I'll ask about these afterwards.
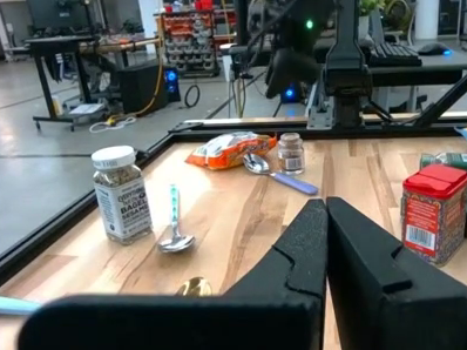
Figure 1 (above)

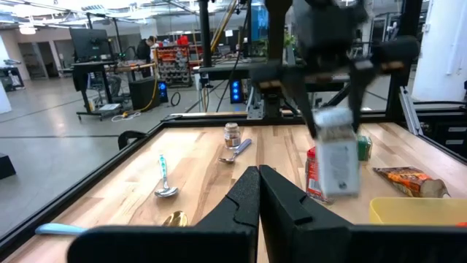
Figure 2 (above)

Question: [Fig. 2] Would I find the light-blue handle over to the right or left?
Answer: Left

